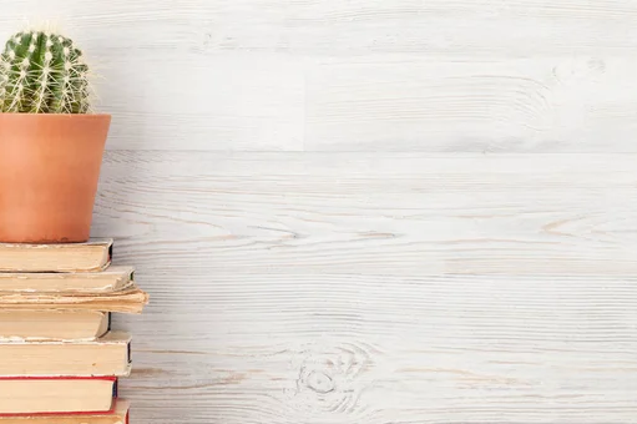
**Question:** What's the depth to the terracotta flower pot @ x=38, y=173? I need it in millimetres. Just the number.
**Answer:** 1026

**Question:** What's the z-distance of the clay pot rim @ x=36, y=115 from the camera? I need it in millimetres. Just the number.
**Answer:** 1011

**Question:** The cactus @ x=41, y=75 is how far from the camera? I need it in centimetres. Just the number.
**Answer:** 101.5

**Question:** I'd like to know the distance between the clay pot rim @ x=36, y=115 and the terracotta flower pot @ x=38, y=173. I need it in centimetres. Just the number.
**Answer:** 4.3

